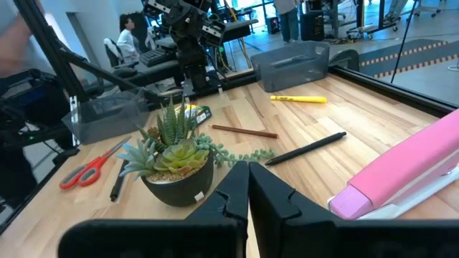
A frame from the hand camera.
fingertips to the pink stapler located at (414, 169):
19 centimetres
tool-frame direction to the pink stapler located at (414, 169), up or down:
down
